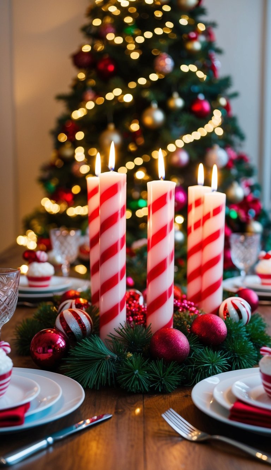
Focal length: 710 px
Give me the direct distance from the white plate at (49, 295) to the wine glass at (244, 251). 0.61 meters
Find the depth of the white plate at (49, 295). 2.08 meters
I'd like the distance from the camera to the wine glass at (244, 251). 2.19 meters
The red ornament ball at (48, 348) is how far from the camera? 1.52 meters
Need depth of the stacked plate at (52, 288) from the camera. 2.08 meters
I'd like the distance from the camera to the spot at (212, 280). 1.69 meters
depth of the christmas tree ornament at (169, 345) 1.49 meters
